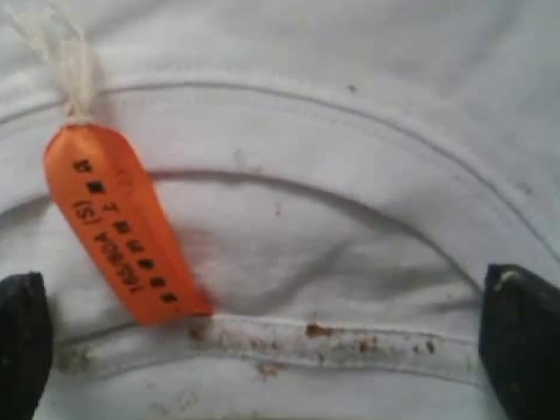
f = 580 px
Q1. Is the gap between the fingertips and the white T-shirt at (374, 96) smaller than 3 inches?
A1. yes

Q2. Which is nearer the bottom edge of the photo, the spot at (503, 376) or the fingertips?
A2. the spot at (503, 376)

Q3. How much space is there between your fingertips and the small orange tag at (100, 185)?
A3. approx. 1.6 inches

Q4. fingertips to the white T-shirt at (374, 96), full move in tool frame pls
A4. right: 0.9 inches / up: 1.6 inches / forward: 0.7 inches

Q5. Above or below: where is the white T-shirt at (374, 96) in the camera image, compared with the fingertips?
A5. above

